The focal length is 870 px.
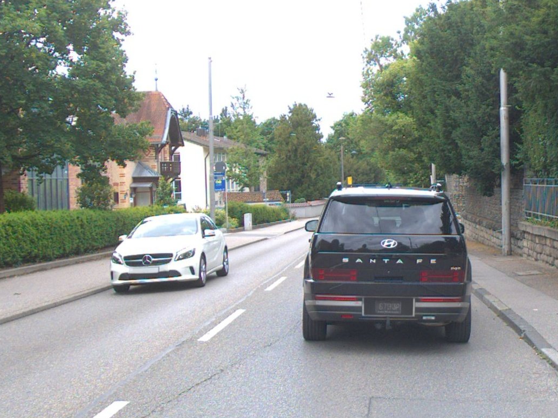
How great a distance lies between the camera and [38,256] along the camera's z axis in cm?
2394

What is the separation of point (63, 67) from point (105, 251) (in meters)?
6.04

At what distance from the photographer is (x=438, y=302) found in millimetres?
8720

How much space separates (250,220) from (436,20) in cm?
2915

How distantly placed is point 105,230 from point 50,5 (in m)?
7.02

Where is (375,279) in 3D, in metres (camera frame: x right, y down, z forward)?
(0.97, 0.68, 8.73)

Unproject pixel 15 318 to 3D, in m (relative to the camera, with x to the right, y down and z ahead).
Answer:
(-3.97, 1.58, 13.66)

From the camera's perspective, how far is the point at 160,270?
17212 mm

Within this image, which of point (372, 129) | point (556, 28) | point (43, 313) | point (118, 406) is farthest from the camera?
point (372, 129)

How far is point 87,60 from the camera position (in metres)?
28.5

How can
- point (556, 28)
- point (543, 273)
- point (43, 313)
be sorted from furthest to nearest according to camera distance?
1. point (543, 273)
2. point (43, 313)
3. point (556, 28)

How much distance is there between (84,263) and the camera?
2617cm

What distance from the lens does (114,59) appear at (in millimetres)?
29120

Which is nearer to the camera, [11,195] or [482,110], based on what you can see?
[482,110]

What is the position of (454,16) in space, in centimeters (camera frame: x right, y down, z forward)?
(581, -609, 2842)

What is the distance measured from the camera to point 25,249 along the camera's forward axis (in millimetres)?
22776

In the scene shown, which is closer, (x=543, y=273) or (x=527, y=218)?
(x=543, y=273)

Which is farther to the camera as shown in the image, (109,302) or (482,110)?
(482,110)

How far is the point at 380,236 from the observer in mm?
8797

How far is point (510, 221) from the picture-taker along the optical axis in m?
22.9

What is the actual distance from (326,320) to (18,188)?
1168 inches

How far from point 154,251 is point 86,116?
58.2 feet

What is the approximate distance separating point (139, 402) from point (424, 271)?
3.20 metres
